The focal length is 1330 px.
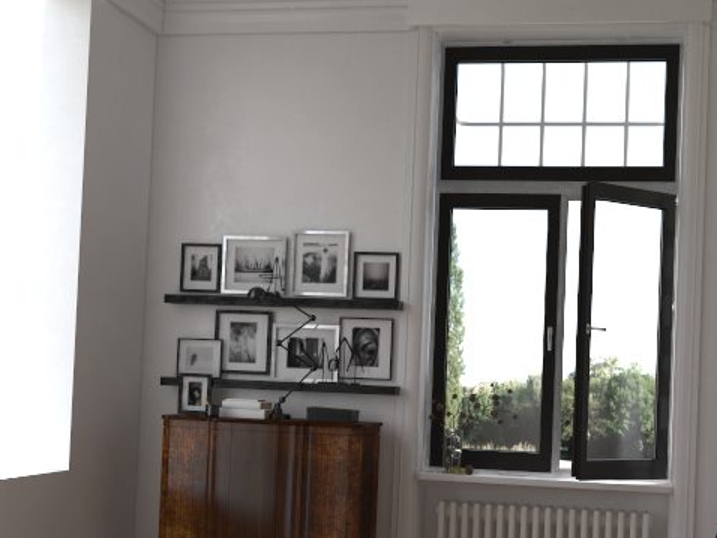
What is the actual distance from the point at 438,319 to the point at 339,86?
1608 mm

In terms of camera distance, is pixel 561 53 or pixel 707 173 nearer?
pixel 707 173

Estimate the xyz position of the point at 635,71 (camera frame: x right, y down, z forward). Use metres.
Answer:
(1.73, -1.23, 8.36)

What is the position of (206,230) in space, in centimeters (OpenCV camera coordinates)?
(-98, -25, 860)

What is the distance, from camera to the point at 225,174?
8.60 metres

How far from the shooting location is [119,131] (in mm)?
8211

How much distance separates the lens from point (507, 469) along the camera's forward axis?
8282mm

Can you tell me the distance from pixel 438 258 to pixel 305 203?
3.02 feet

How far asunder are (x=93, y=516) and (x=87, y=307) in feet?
4.13

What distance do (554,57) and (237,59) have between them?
6.63 feet

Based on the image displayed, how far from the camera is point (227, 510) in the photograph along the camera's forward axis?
7676mm

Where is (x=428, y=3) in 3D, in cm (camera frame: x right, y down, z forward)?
(43, -163, 824)

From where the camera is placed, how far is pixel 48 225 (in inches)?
304

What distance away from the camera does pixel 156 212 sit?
8.68 m

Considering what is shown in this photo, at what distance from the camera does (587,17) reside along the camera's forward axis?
8019mm

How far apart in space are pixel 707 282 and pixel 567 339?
11.5 feet

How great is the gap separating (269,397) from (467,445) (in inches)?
50.8

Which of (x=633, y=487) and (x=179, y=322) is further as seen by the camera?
(x=179, y=322)

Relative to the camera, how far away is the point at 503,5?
8142 mm

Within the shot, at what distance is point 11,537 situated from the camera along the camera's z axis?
6.91 m

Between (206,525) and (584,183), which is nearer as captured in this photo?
(206,525)
